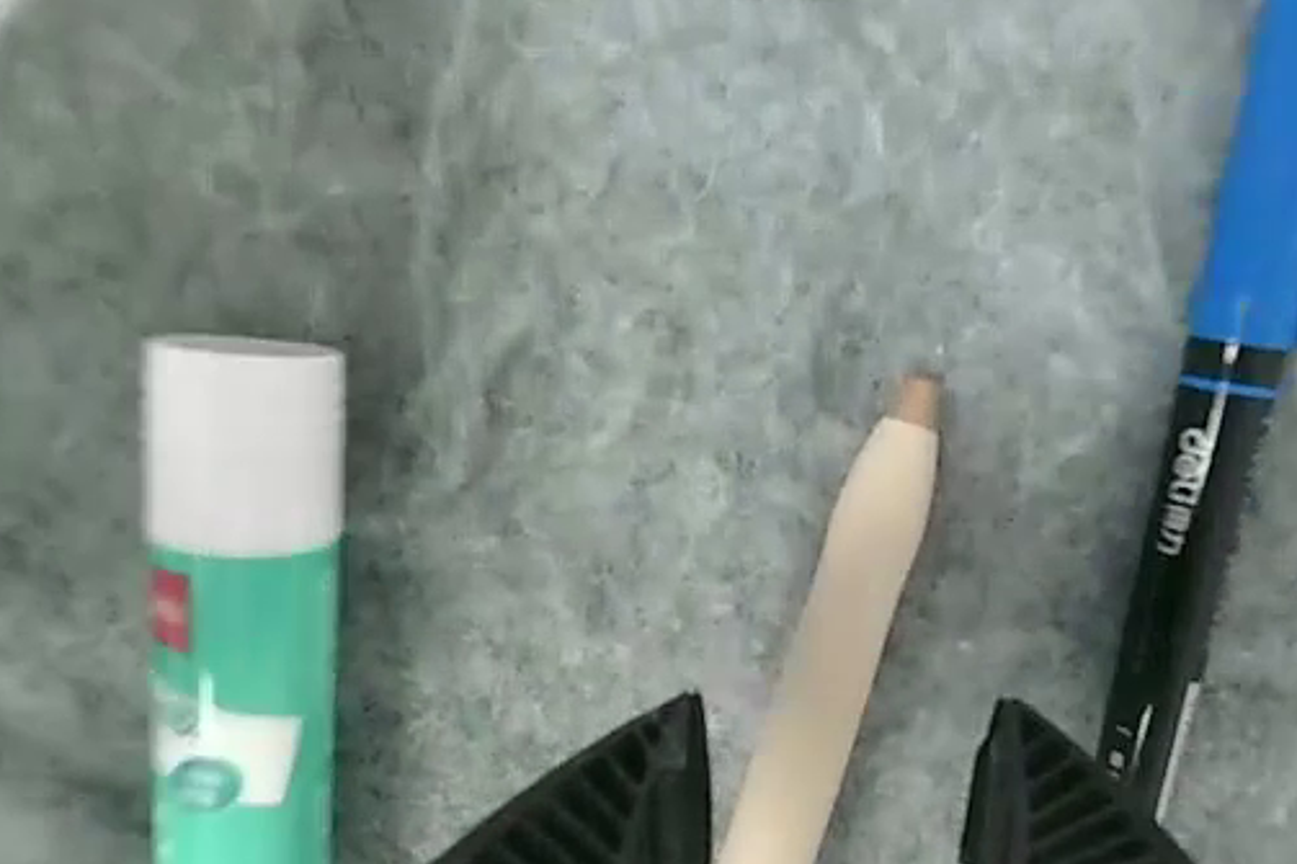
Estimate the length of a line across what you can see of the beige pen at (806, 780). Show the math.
True span ≈ 1.2 cm
Edge pixels: (751, 763), (837, 791)
Span in pixels = sqrt((837 - 751)^2 + (791 - 763)^2) = 90 px
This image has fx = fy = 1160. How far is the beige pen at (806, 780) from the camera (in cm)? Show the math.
Distance from the camera = focal length * true span / span in pixels = 1160 * 1.2 / 90 = 15.5 cm
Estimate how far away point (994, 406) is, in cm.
14.9
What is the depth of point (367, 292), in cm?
14.5
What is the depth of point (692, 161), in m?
0.141
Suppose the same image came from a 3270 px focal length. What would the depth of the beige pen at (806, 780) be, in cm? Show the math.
Distance from the camera = focal length * true span / span in pixels = 3270 * 1.2 / 90 = 43.6 cm
